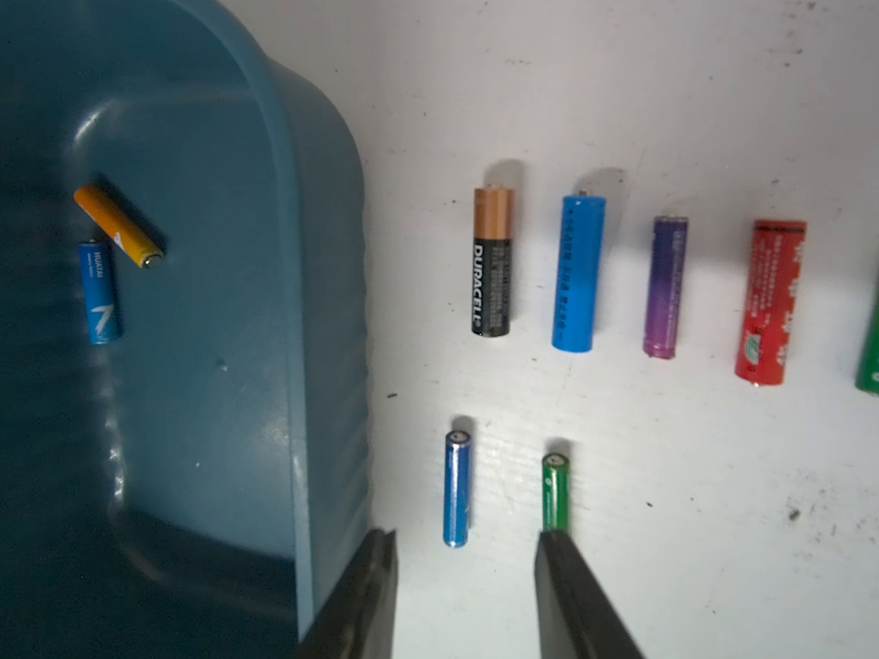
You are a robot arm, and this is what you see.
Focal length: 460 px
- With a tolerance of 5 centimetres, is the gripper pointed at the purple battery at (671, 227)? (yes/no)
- no
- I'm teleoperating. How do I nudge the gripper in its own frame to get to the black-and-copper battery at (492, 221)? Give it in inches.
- right: 0.5 inches, up: 1.5 inches, forward: 3.4 inches
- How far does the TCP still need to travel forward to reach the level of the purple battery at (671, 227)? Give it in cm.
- 7.7 centimetres
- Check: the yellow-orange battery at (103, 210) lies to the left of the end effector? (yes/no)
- yes
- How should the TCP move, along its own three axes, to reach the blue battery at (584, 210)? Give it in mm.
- right: 40 millimetres, up: 44 millimetres, forward: 80 millimetres
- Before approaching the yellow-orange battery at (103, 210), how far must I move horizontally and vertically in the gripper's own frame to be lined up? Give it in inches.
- left: 5.9 inches, up: 1.2 inches
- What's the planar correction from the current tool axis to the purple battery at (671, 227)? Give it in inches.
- right: 2.6 inches, up: 1.6 inches
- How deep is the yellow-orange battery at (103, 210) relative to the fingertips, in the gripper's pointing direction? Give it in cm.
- 12.4 centimetres
